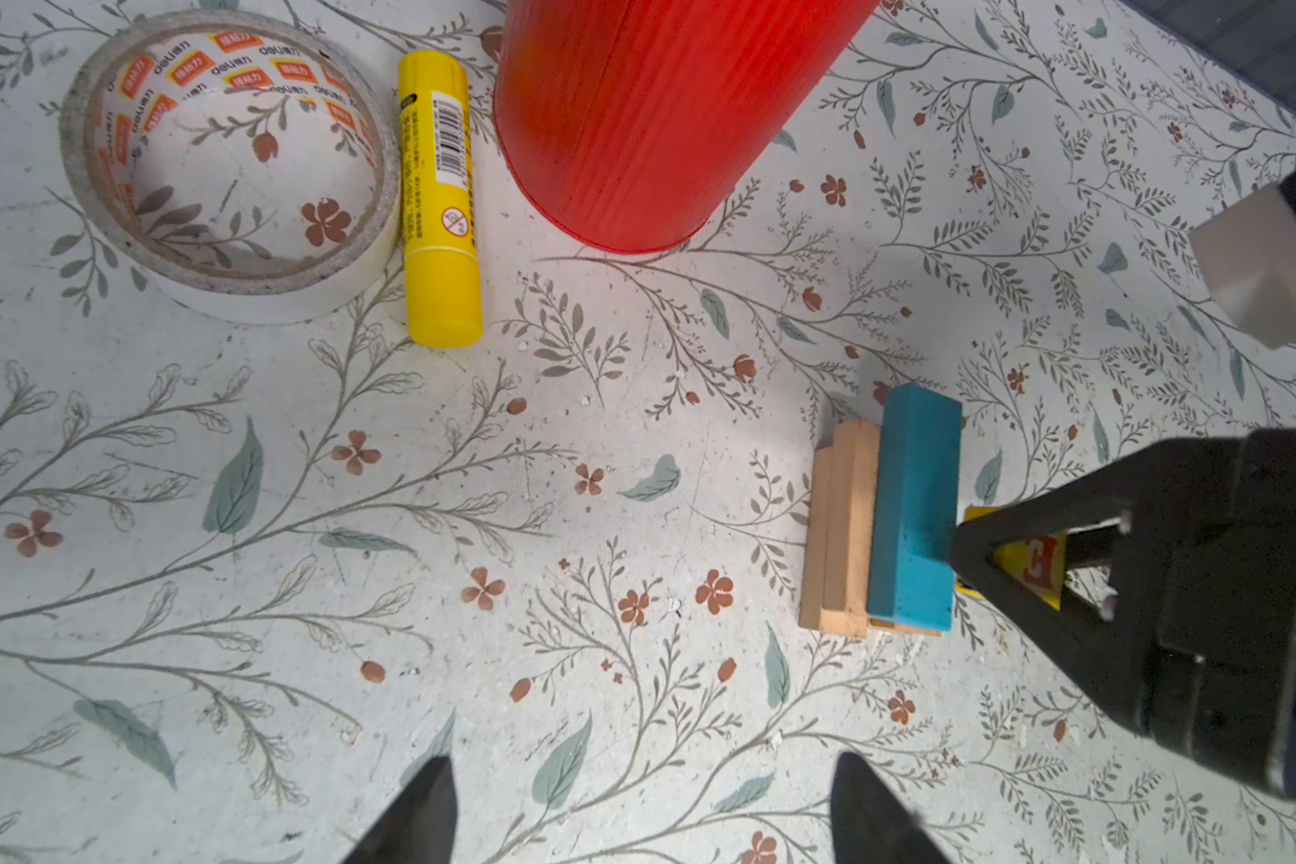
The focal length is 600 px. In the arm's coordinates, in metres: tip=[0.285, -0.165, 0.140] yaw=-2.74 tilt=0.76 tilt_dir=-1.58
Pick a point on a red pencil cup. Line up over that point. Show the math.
Red pencil cup: pixel (679, 30)
Where the gripper would land: (509, 683)
Gap right in the image ≈ 0.020 m
Gap up in the image ≈ 0.163 m
Image right, in the arm's axes = (cos(yaw), sin(yaw)) = (cos(-2.74), sin(-2.74)) = (-0.920, -0.391)
Image up, in the arm's axes = (-sin(yaw), cos(yaw)) = (0.391, -0.920)
Move = gap right × image right + gap up × image up = 0.020 × (-0.920, -0.391) + 0.163 × (0.391, -0.920) = (0.045, -0.158) m
New position = tip + move = (0.285, -0.165) + (0.045, -0.158) = (0.330, -0.323) m
Distance to move = √(0.045² + (-0.158)²) = 0.164 m
Lined up to begin with (within 0.02 m)? 0.164 ≥ 0.02, so no
